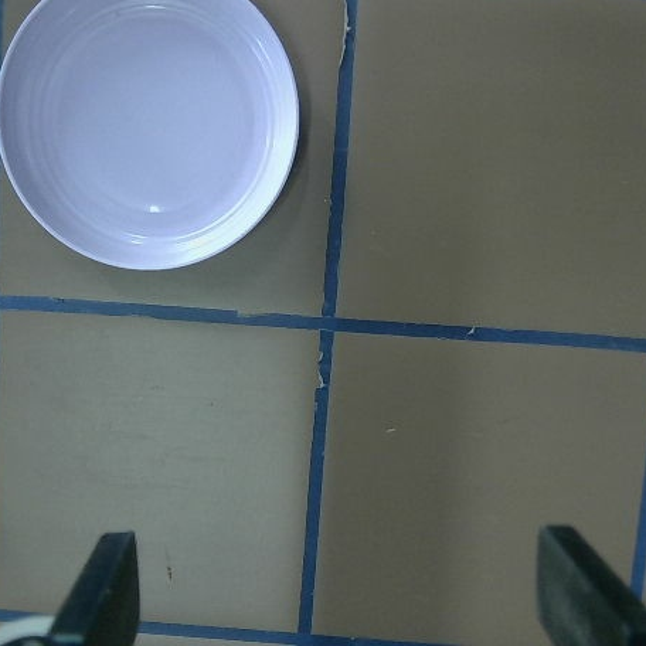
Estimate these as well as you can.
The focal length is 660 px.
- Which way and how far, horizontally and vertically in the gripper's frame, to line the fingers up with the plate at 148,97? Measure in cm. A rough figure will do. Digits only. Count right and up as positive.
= (-11, 17)
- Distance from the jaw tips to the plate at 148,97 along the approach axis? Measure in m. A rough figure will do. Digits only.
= 0.31
